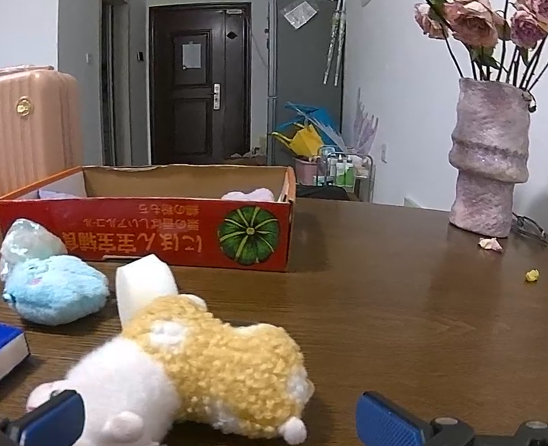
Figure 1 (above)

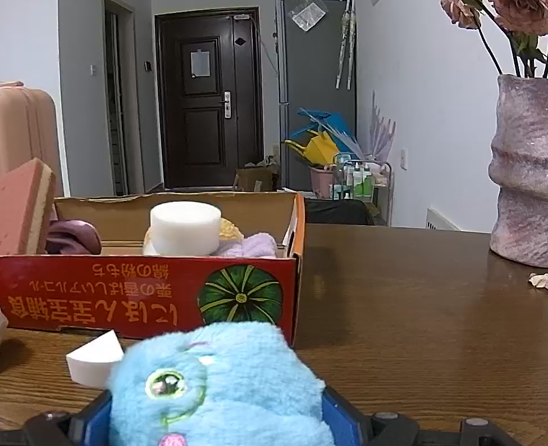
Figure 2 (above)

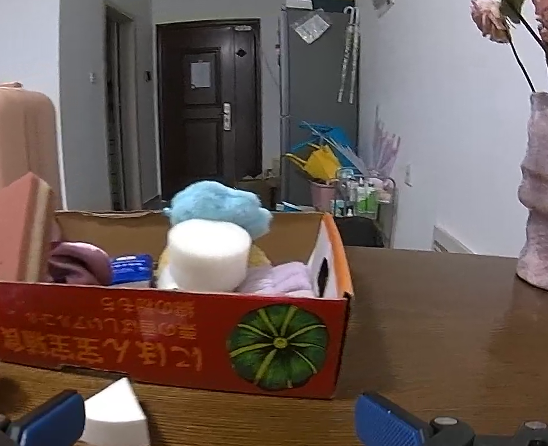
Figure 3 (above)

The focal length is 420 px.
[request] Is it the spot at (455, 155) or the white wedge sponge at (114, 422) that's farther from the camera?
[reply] The spot at (455, 155).
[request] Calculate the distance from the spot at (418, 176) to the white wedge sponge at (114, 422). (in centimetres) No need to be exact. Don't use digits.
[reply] One hundred sixty-seven centimetres.
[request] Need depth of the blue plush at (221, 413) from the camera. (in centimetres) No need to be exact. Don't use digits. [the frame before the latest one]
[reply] Eleven centimetres.
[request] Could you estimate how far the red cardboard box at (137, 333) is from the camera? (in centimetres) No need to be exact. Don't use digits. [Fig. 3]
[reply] Twenty-four centimetres.
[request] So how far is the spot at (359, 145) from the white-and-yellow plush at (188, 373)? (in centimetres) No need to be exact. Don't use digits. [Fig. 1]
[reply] Two hundred forty-two centimetres.
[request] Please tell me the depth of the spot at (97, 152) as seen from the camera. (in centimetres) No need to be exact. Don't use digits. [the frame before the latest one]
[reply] Three hundred fourteen centimetres.
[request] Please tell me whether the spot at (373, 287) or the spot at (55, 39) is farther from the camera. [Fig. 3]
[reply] The spot at (55, 39).
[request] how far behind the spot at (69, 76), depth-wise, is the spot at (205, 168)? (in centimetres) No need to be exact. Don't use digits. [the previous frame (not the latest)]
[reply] Two hundred thirty centimetres.
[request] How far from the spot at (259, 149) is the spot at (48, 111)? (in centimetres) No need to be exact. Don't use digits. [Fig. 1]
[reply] Four hundred forty-two centimetres.
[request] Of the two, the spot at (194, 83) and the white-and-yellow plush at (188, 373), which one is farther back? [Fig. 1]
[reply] The spot at (194, 83).
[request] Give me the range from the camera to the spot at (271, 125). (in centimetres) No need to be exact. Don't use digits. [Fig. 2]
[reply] Four hundred seventy-seven centimetres.
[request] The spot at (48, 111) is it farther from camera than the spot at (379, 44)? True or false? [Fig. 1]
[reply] False.
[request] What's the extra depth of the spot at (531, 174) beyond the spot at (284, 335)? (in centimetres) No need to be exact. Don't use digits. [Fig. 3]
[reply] Twenty-two centimetres.
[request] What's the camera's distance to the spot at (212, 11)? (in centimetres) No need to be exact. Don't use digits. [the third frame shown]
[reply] Four hundred thirty-four centimetres.
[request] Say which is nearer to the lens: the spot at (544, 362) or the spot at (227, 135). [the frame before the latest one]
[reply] The spot at (544, 362).
